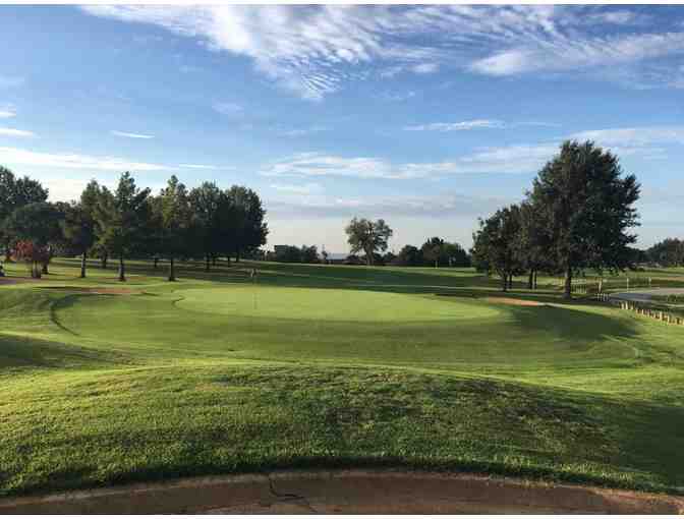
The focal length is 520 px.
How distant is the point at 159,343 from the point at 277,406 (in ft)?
34.7

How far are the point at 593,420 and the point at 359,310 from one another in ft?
56.9

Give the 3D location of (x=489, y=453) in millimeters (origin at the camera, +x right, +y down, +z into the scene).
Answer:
(1816, 2394, 6418)

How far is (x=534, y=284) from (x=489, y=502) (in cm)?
6780

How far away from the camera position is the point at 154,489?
5.32 m

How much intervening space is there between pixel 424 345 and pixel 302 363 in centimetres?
674

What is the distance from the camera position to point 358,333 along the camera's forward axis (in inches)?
747

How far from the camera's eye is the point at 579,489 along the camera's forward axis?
5.85 metres

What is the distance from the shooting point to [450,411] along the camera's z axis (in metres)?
7.61

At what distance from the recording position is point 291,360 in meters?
14.3

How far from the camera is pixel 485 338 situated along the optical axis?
1934 cm

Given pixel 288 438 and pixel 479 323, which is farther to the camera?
pixel 479 323

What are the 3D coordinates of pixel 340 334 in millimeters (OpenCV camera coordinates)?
(-55, 2696, 18734)

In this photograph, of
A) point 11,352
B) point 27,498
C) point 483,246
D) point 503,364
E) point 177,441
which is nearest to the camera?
point 27,498

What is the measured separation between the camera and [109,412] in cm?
691

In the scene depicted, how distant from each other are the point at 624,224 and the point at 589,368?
118 ft

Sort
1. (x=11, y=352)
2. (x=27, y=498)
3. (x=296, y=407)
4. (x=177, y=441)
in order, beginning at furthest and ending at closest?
(x=11, y=352)
(x=296, y=407)
(x=177, y=441)
(x=27, y=498)

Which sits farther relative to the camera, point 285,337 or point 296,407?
point 285,337

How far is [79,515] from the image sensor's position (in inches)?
197

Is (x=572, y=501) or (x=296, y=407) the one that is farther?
(x=296, y=407)

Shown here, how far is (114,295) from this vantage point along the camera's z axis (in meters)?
30.3

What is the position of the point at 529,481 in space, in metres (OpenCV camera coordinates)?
(2.15, 2.55, 5.95)

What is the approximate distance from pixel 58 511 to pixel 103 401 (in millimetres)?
2467
